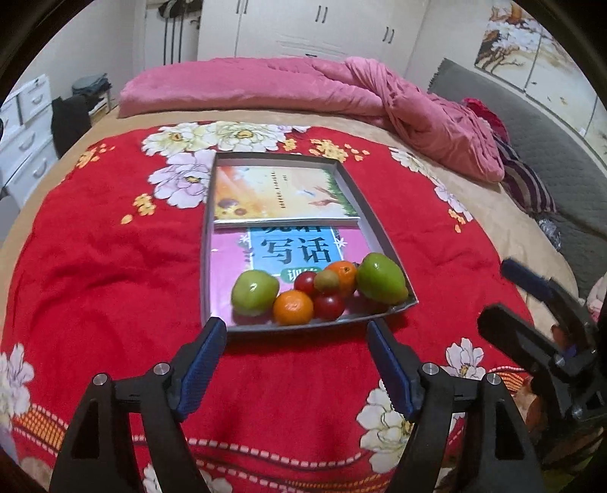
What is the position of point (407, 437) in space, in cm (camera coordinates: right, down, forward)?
(11.4, 18.6, 17.3)

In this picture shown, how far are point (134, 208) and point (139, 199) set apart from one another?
0.019 metres

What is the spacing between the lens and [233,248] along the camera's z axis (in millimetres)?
273

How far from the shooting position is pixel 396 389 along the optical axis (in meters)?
0.073

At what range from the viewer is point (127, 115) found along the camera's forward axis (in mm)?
494

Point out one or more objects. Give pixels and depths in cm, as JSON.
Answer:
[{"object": "green apple", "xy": [254, 292], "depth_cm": 20.3}, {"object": "grey tray", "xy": [206, 273], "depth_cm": 22.8}, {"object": "kiwi", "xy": [326, 280], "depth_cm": 22.2}, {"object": "large green mango", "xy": [380, 279], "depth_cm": 21.2}, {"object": "pink quilt", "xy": [342, 91], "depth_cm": 64.1}]

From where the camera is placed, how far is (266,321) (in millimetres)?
223

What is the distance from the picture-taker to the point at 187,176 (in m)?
0.333

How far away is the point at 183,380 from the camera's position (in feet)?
0.223

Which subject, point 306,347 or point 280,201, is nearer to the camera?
point 306,347

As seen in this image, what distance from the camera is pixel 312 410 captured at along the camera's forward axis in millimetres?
183

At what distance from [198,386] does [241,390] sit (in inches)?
4.91

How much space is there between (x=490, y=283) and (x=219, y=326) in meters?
0.454

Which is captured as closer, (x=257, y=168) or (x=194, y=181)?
(x=194, y=181)

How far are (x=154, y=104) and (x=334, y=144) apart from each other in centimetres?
56.5

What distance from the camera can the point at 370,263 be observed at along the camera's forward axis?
218 mm

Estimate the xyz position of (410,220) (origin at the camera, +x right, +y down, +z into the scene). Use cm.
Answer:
(19.6, -6.8, 37.5)

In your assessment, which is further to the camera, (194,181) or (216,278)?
(194,181)
